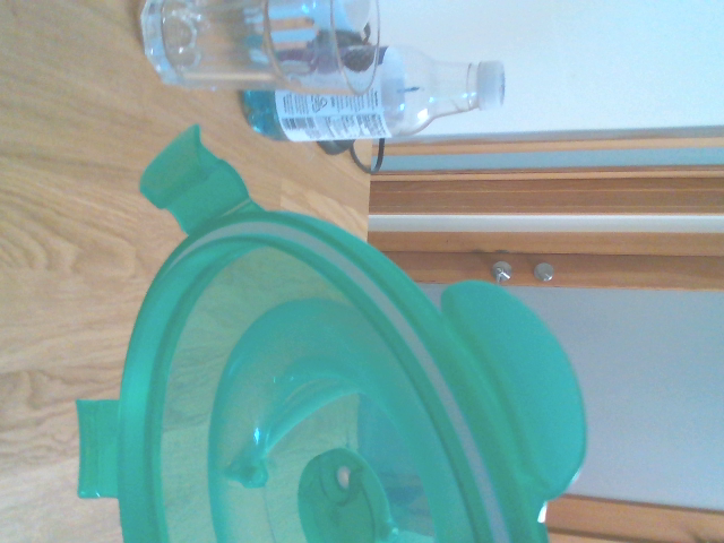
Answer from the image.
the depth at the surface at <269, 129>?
approx. 574 mm

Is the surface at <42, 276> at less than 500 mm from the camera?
yep

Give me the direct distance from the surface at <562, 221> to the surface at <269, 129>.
approx. 2396 mm

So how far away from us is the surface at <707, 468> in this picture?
approx. 2727 mm

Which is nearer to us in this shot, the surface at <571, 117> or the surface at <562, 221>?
the surface at <571, 117>

